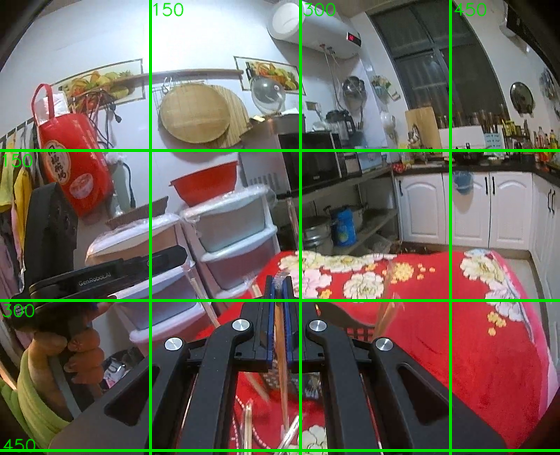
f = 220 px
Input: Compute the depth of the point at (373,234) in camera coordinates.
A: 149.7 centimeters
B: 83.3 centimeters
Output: A
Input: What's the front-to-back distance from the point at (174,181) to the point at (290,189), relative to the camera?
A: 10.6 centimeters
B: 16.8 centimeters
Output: B
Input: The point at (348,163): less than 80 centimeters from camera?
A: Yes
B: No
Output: B
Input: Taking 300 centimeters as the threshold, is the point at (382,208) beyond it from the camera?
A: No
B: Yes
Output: A
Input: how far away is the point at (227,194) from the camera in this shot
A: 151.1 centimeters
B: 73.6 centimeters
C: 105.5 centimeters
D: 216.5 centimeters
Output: B
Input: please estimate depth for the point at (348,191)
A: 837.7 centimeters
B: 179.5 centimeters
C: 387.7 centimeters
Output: B
